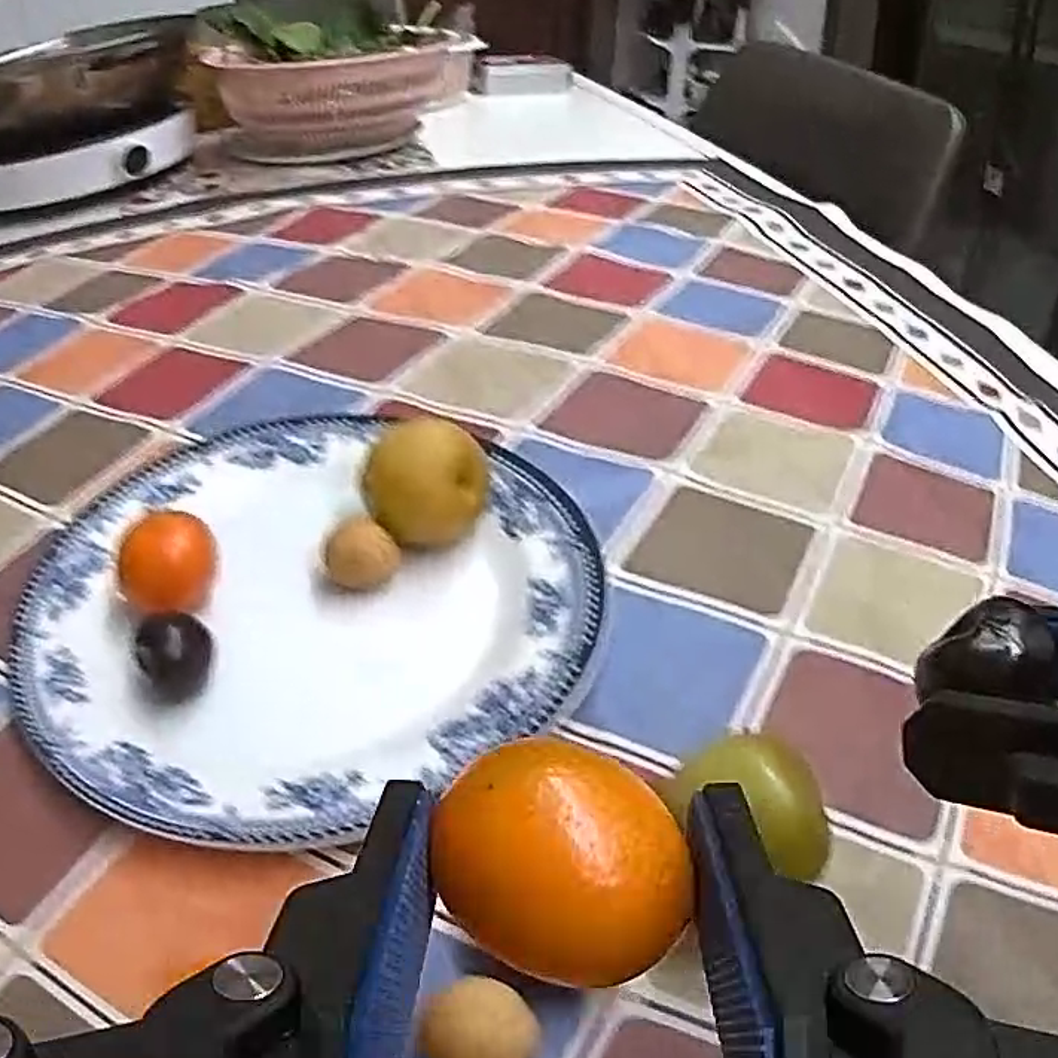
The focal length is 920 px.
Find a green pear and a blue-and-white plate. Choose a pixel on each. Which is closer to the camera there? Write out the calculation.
Green pear: at (781, 790), depth ≈ 22.3 cm
Blue-and-white plate: at (328, 697), depth ≈ 29.2 cm
Compare the depths: 22.3 < 29.2
Answer: green pear
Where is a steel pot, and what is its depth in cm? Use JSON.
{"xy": [104, 79], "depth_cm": 62.8}
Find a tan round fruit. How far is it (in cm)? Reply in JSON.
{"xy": [476, 1033], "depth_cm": 19.2}
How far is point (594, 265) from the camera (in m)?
0.584
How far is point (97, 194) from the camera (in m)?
0.724
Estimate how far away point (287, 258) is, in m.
0.583
